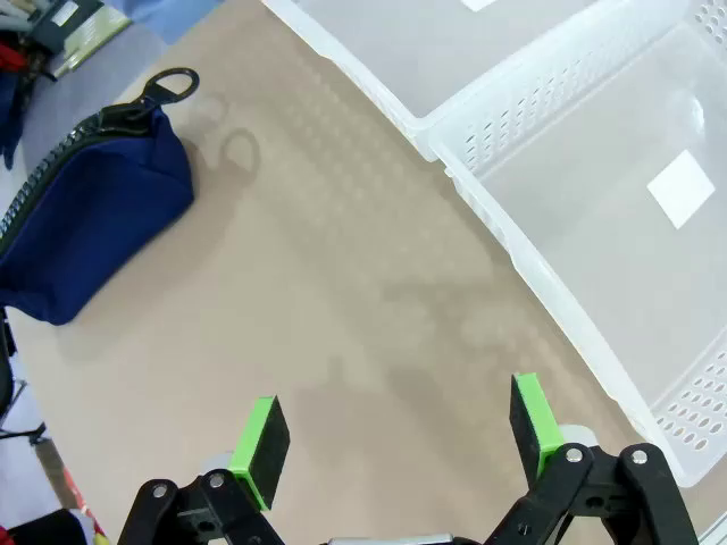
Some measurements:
For this photo, is pixel column 536, row 454 or pixel column 458, row 143 closer to the camera? Answer in a sentence.
=> Between pixel column 536, row 454 and pixel column 458, row 143, the one more in the foreground is pixel column 536, row 454.
The navy pouch located at column 85, row 209 — depth, in cm? Answer in a sentence.
=> Measured from the camera, the navy pouch located at column 85, row 209 is 24.1 centimeters away.
Straight-line distance, pixel column 678, row 219 to the navy pouch located at column 85, row 209, in cm? Answer in a sentence.
=> Measured in 3D, the distance from pixel column 678, row 219 to the navy pouch located at column 85, row 209 is 40.2 centimeters.
